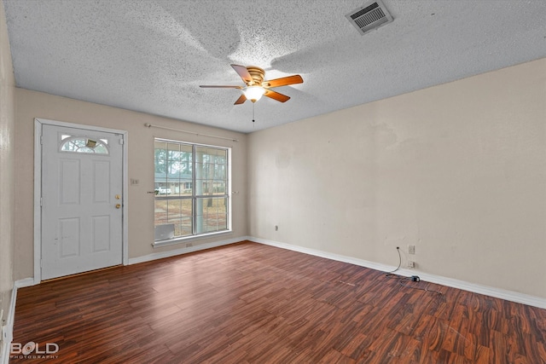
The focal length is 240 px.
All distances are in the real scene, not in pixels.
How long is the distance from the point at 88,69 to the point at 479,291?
5182mm

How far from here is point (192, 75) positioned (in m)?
2.78

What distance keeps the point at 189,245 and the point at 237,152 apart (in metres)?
2.34

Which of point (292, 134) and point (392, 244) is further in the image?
point (292, 134)

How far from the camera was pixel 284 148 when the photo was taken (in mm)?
5062

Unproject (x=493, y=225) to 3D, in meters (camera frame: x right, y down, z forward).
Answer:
(2.57, 0.51, 2.79)

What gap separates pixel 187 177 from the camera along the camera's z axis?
16.1 ft

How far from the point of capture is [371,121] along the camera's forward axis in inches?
149

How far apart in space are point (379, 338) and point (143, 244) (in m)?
3.83

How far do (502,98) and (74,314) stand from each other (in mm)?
5195

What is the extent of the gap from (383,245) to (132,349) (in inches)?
131

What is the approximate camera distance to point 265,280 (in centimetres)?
328

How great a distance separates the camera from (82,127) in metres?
3.59

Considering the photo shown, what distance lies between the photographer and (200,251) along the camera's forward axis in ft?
15.8

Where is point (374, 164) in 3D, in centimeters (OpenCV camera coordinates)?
(160, -28, 376)

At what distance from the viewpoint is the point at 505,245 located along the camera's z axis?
2.71 m

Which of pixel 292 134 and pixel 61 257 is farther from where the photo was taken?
pixel 292 134

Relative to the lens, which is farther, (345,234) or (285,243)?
(285,243)

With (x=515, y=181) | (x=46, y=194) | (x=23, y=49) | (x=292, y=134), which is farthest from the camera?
(x=292, y=134)

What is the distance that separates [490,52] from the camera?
94.1 inches

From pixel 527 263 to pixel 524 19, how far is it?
7.93 feet

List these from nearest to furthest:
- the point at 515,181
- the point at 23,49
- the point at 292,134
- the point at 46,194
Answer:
the point at 23,49, the point at 515,181, the point at 46,194, the point at 292,134

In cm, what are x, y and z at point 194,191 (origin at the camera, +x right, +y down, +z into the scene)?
(-164, 20, 502)
